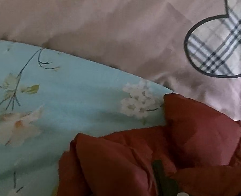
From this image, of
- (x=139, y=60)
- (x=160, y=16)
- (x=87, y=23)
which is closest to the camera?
(x=160, y=16)

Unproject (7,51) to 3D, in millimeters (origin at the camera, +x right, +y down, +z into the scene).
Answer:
(-206, -93, 240)

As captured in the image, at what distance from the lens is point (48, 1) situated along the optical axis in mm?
210

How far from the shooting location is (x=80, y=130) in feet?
0.692

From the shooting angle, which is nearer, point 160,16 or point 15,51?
point 160,16

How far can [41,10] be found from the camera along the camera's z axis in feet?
0.724

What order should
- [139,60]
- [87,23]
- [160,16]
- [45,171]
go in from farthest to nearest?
1. [139,60]
2. [87,23]
3. [160,16]
4. [45,171]

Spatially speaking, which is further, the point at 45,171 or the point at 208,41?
the point at 208,41

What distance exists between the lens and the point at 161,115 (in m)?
0.254

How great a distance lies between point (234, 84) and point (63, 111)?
11.67 inches

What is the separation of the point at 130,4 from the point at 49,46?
15.2 centimetres

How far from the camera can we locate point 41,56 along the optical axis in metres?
0.250

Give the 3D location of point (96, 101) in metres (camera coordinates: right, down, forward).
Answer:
(-0.035, 0.004, 0.236)

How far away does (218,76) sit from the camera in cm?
25.1

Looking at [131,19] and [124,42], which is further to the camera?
[124,42]

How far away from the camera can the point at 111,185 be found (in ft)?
0.261

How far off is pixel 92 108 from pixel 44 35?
156 mm

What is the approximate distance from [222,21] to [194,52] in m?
0.070

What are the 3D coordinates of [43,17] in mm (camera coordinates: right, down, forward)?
(-127, -135, 228)

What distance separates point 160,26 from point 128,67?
8.7 cm

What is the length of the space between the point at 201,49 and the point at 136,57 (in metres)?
0.104

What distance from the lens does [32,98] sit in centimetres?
21.2

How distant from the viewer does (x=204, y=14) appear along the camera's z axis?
0.630ft
